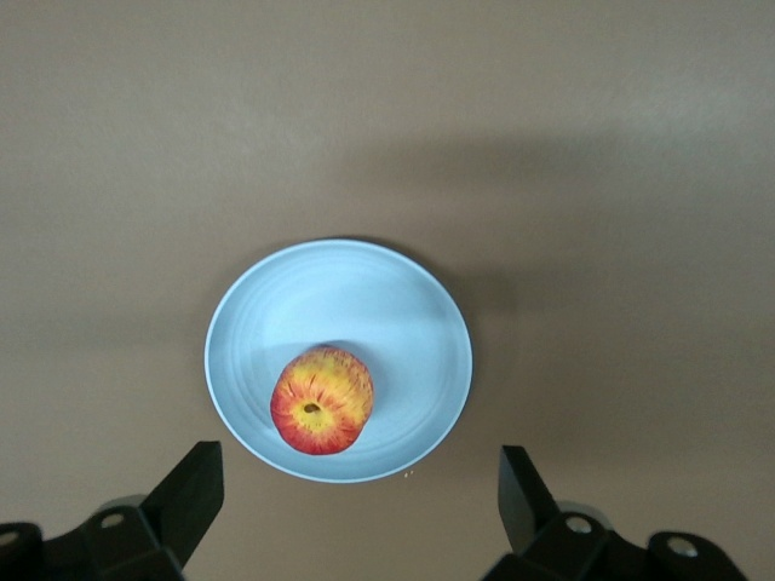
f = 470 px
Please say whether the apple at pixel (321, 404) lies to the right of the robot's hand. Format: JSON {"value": false}
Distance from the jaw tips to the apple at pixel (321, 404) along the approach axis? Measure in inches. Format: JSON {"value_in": 5.9}
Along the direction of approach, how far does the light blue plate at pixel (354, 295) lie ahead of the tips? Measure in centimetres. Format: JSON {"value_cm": 19.5}
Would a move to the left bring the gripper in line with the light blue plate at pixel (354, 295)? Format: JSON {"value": true}
